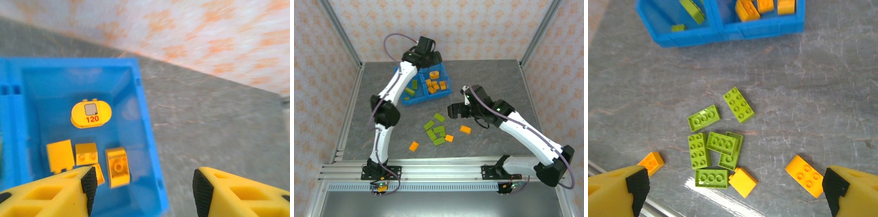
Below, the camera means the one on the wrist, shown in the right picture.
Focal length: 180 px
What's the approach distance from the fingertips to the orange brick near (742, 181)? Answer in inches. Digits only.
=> 5.7
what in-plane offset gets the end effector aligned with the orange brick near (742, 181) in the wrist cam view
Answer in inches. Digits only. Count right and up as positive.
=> (0.5, -6.8)
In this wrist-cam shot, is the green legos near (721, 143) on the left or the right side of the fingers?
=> left
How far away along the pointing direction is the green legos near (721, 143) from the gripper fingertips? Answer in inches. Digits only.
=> 7.7
